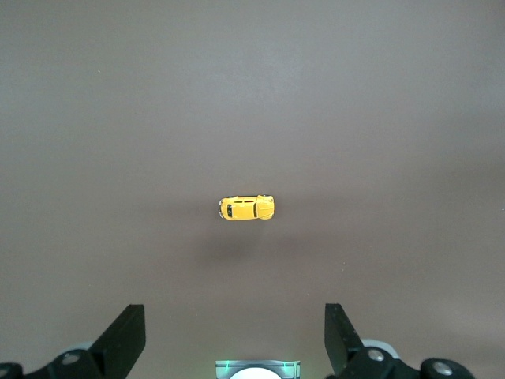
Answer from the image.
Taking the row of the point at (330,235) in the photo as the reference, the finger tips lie below it.
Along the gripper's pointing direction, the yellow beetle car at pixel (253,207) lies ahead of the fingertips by 0.43 m.
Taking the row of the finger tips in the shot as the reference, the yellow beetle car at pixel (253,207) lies above it.
